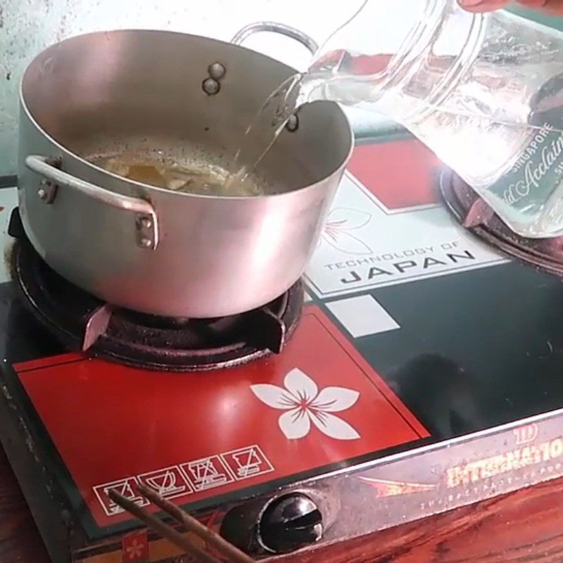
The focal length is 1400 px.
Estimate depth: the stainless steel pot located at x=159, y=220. 79.1 centimeters
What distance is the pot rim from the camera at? 78.4 centimeters
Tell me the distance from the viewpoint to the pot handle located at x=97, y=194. 76.9 centimeters
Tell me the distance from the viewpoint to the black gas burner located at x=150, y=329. 87.7 centimeters
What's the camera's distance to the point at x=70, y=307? 86.9 centimeters
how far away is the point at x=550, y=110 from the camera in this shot 95.0 centimeters
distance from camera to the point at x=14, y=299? 88.6 centimeters
